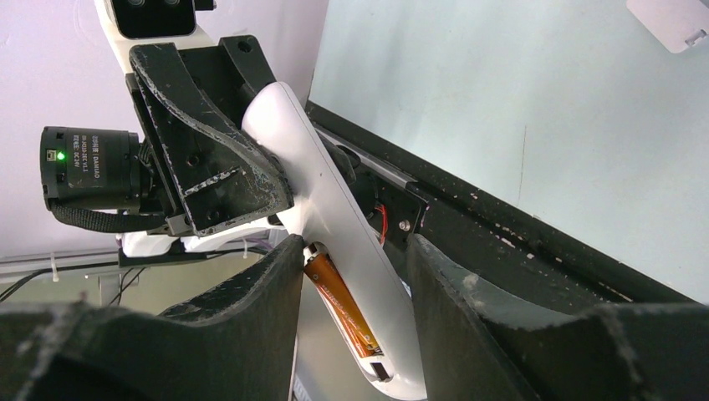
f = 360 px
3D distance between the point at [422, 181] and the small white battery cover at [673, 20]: 26.3 centimetres.
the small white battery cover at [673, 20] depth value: 24.5 centimetres.
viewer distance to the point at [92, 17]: 49.4 centimetres.
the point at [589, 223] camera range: 29.1 centimetres.
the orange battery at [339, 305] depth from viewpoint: 14.1 centimetres.
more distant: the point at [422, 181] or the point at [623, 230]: The point at [422, 181].
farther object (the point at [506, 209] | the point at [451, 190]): The point at [451, 190].
